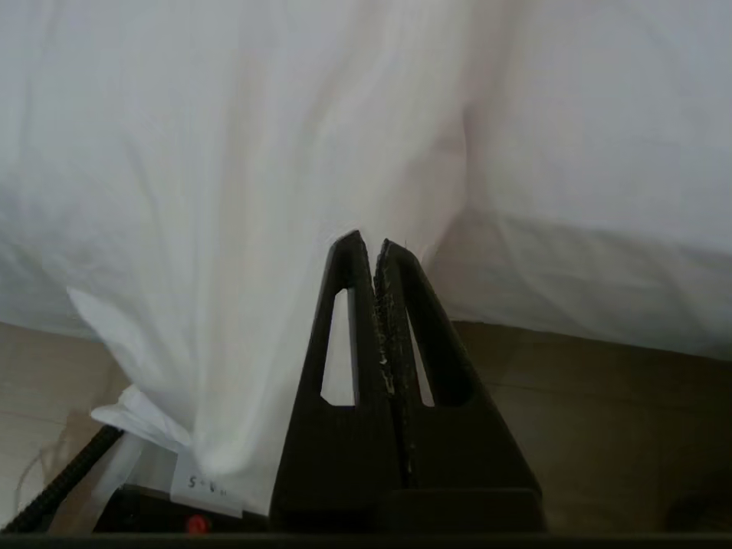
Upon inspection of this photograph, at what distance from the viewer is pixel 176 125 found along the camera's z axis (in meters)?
0.326

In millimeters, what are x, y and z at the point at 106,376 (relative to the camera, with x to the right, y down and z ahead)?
(-518, 204, 953)

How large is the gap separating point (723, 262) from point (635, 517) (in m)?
0.620

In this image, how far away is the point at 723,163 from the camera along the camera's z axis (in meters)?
0.304

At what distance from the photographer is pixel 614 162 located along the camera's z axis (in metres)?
0.323

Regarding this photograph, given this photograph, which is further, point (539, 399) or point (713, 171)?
point (539, 399)

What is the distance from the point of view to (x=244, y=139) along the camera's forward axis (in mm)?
293

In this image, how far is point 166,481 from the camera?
64.1 cm

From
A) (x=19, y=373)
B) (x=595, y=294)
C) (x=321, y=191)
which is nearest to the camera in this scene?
(x=321, y=191)

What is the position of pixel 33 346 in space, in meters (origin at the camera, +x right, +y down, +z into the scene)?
(-0.700, 0.152, 0.995)

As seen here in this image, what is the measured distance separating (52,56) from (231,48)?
0.178 metres

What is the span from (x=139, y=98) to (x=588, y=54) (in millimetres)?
300

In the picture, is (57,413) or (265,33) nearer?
(265,33)

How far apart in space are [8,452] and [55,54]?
93.5 cm

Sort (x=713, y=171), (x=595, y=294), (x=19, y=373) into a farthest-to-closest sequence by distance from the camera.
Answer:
(x=19, y=373), (x=595, y=294), (x=713, y=171)

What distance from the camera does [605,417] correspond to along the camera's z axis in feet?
2.611

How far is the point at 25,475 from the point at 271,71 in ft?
3.424

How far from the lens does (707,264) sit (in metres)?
0.319

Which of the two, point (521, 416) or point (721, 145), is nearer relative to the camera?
point (721, 145)

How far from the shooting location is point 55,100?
370 mm

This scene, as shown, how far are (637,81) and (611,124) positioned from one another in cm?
3.3

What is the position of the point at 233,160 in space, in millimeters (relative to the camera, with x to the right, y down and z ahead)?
(-81, -69, 295)

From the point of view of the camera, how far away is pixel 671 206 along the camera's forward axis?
0.316 m
